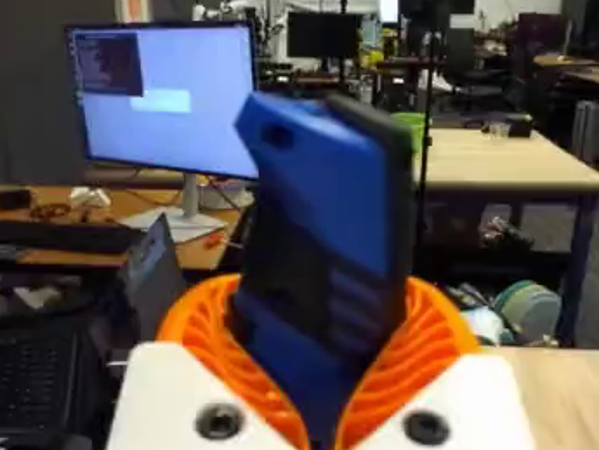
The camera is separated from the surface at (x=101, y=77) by 163.0 cm.
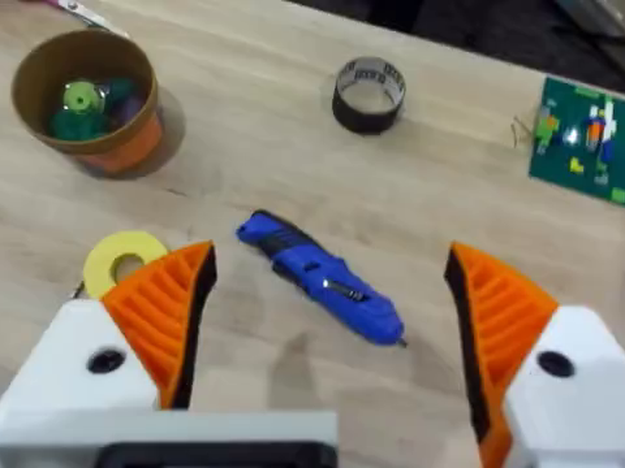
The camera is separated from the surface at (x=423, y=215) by 57.3 cm.
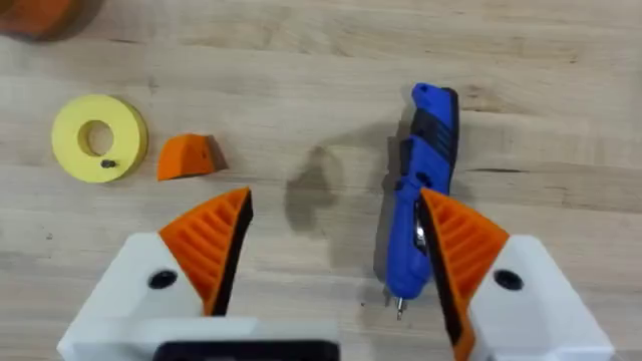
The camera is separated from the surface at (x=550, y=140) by 38.0 cm.
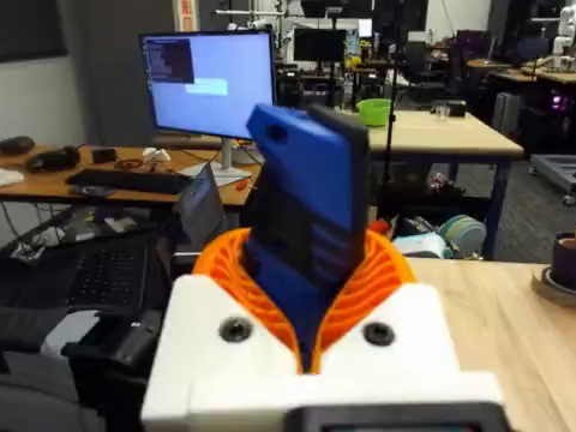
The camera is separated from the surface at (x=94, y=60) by 298.0 cm.
